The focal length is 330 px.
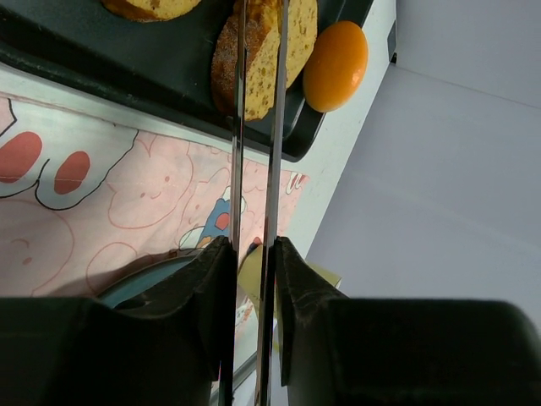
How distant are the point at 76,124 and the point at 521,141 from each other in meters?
0.773

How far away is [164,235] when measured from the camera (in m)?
0.238

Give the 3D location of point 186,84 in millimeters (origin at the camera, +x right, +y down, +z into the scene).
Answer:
(-46, -72, 194)

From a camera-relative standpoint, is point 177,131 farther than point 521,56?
No

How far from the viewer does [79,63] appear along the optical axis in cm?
12.4

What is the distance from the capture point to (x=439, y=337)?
31mm

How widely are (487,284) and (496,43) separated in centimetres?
44.9

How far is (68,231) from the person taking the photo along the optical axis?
16.5 centimetres

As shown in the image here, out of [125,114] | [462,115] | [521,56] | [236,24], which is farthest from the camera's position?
[462,115]

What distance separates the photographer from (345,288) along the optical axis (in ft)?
2.539

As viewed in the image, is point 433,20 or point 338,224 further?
point 338,224

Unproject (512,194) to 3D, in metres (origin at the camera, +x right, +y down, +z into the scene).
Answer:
(0.490, -0.024, 0.647)

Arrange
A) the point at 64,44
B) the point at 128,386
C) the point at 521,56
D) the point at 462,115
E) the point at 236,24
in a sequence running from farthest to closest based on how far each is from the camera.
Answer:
the point at 462,115, the point at 521,56, the point at 236,24, the point at 64,44, the point at 128,386

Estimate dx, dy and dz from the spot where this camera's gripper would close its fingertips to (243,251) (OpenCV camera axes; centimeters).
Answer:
(-1.9, 3.7, 24.4)

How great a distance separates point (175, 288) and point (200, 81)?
154 mm

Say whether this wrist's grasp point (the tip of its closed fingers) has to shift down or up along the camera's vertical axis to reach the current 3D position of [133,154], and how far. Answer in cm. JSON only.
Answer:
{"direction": "up", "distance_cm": 4.5}

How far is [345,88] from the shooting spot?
31.4cm

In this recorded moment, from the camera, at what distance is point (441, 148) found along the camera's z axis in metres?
0.695

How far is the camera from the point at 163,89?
0.178 m

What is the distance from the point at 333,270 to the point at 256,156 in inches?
21.08

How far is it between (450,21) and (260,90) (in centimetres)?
48.2

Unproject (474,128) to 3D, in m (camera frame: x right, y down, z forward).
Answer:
(0.431, -0.160, 0.672)

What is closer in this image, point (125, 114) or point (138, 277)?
point (125, 114)

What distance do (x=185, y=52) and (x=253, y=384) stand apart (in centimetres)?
80.4

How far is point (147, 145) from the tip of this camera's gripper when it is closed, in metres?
0.088

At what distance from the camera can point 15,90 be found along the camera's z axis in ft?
0.391

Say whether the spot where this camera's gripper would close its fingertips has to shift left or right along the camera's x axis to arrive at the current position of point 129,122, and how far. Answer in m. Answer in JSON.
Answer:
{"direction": "left", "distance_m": 0.064}
